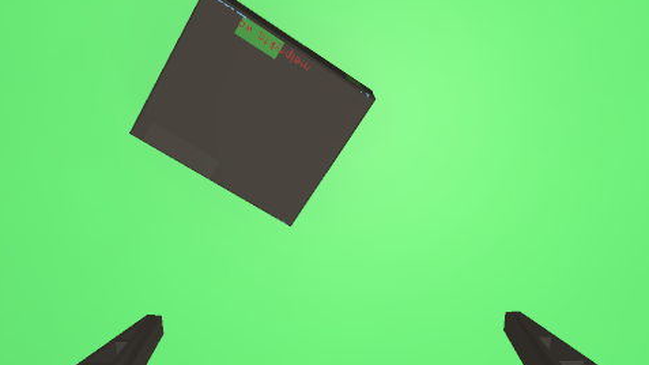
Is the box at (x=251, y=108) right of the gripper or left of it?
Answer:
Left.
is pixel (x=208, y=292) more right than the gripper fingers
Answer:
Nope.
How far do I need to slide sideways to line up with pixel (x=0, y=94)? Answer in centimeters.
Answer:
Left by 11.6cm.
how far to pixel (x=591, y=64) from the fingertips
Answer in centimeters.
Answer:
12.5cm.
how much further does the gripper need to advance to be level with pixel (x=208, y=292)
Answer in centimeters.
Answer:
5.2cm.
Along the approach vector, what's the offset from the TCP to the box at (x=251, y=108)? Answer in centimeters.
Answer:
2.7cm.
